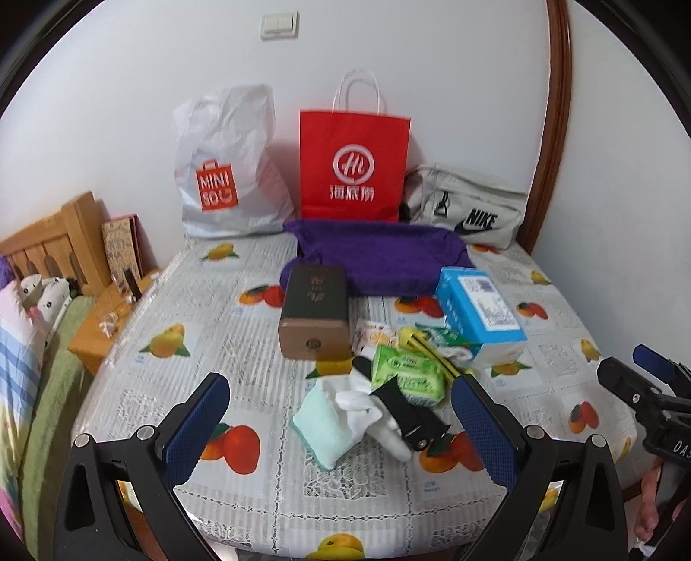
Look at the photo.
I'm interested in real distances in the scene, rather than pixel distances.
Input: Between pixel (339, 74) and pixel (457, 128), how far is it?
Output: 0.339 m
Input: From where this photo was taken, how far away is pixel (328, 106)?
Output: 0.517 m
Input: please estimate depth for pixel (457, 128)
Output: 0.554 m
Input: At what distance from the camera does pixel (339, 74) appear?
Output: 0.462 m
Input: Give me the range from the camera to pixel (511, 177).
Output: 0.634 m
